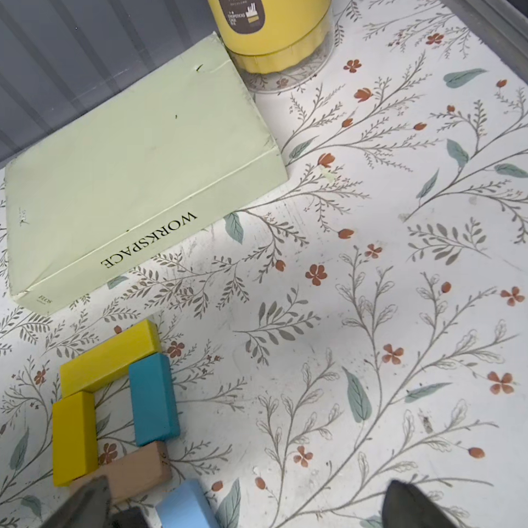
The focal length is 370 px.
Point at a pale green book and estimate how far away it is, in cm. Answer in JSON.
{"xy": [140, 163], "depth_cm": 34.9}
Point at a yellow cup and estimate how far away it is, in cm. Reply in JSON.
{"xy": [265, 15], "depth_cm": 31.7}
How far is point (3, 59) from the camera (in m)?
0.449
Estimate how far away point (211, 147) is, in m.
0.328
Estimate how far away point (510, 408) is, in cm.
22.0
